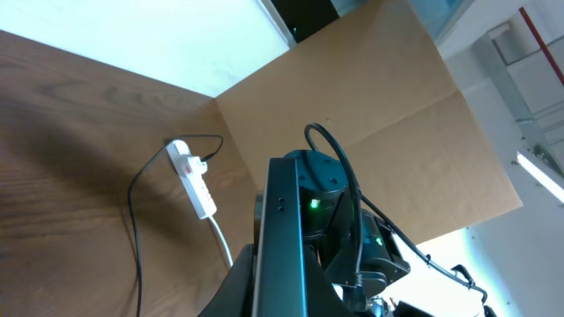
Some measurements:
In this picture, how far from the camera is the spot at pixel [311, 120]? Answer: Approximately 100.9 cm
depth of the spot at pixel [303, 153] Answer: Approximately 26.9 cm
Between the spot at pixel [122, 195] and the spot at pixel [151, 129], which is at greater depth? Answer: The spot at pixel [151, 129]
